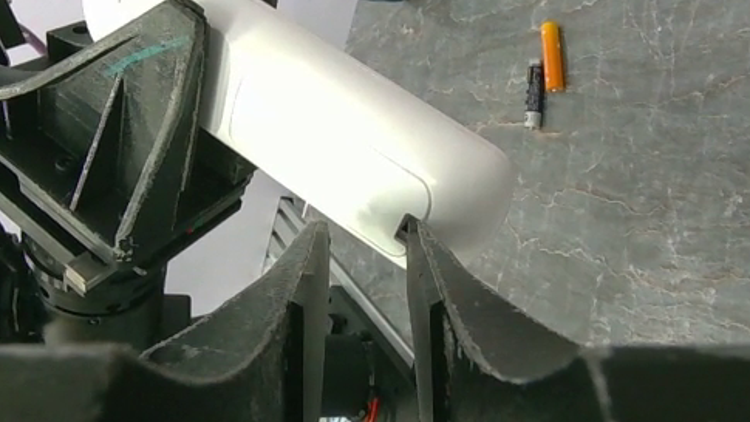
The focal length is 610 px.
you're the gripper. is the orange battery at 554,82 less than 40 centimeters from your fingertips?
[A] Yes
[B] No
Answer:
[A]
